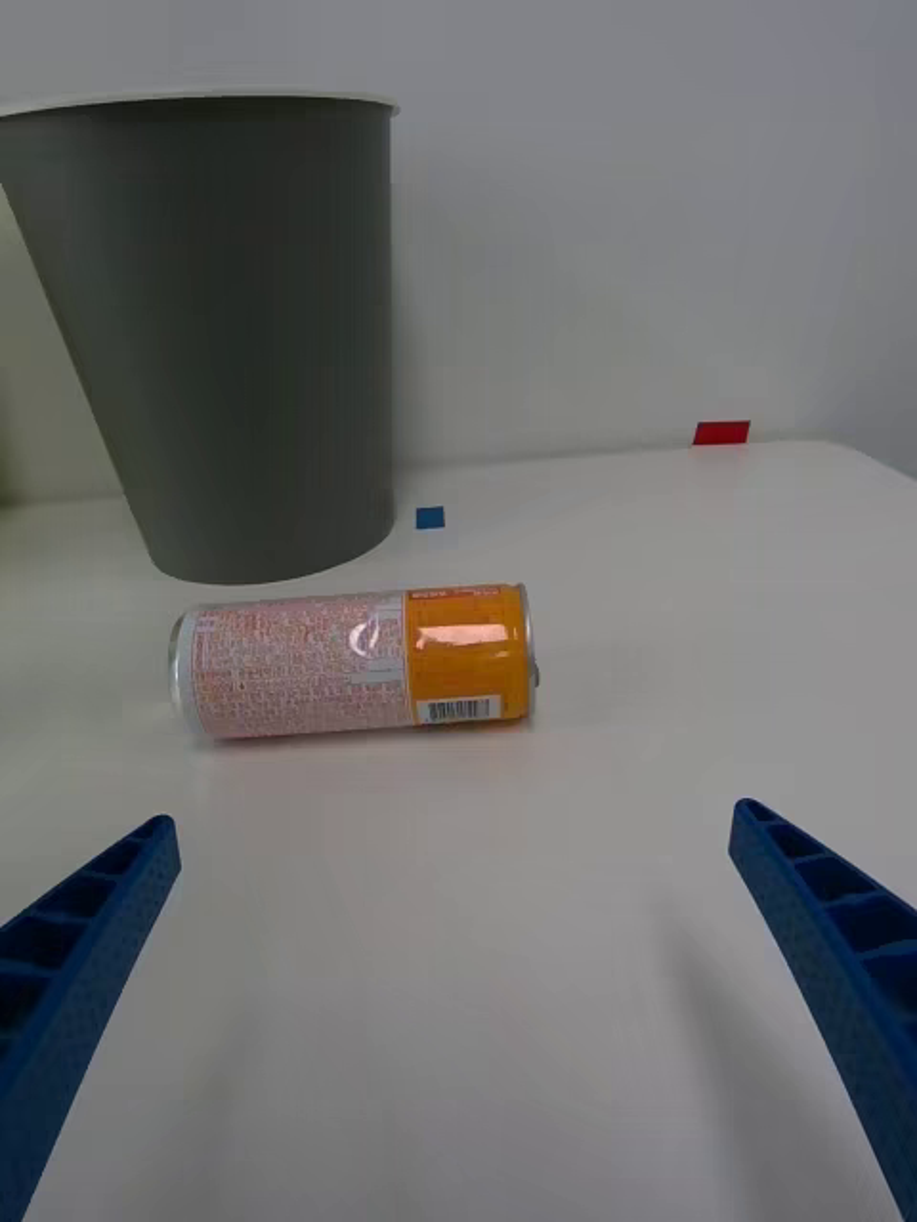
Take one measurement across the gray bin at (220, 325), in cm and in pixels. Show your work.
Physical span ~ 23.3 cm
Edges: (196, 98), (198, 581)
Span in pixels = sqrt((198 - 196)**2 + (581 - 98)**2) = 483 px
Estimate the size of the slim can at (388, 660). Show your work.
Physical span ~ 13.1 cm
Edges: (173, 675), (533, 651)
Span in pixels = sqrt((533 - 173)**2 + (675 - 651)**2) = 361 px
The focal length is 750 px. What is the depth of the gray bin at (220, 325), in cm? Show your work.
Depth = focal length * physical span / span in pixels = 750 * 23.3 / 483 = 36.2 cm
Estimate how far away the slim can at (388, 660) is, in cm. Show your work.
Depth = focal length * physical span / span in pixels = 750 * 13.1 / 361 = 27.2 cm
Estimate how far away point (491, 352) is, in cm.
55.9
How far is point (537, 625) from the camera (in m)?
0.37
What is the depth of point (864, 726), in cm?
28.4
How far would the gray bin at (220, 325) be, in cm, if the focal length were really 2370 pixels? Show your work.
Depth = focal length * physical span / span in pixels = 2370 * 23.3 / 483 = 114.3 cm
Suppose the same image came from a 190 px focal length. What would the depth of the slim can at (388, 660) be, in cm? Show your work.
Depth = focal length * physical span / span in pixels = 190 * 13.1 / 361 = 6.9 cm
